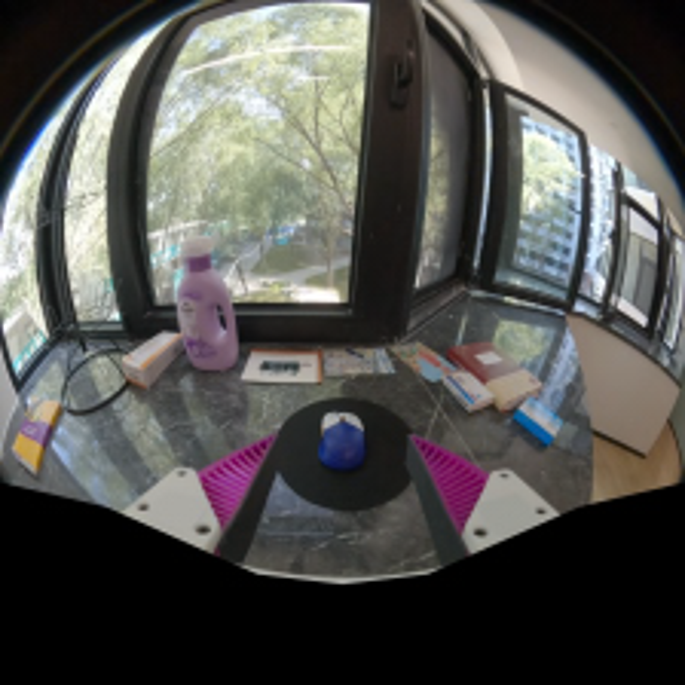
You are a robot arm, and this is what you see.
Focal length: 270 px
Question: How far are the spot at pixel (496, 408) and the spot at pixel (227, 533) from each other? Give it in meters. Return JSON.
Answer: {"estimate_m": 0.530}

Question: How far off is the spot at pixel (322, 392) from whoever took this picture? Give it in meters. Return JSON.
Answer: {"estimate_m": 0.490}

Question: From this vantage point, how far off is the spot at pixel (313, 151)? Give it in meters. Return JSON.
Answer: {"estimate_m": 0.469}

Question: the spot at pixel (227, 533) vs the spot at pixel (405, 246), which is further away
Return JSON.
Answer: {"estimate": "spot at pixel (405, 246)"}

Question: Estimate the distance from the camera to the spot at pixel (496, 408). Give it in meters. Return JSON.
Answer: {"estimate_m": 0.461}

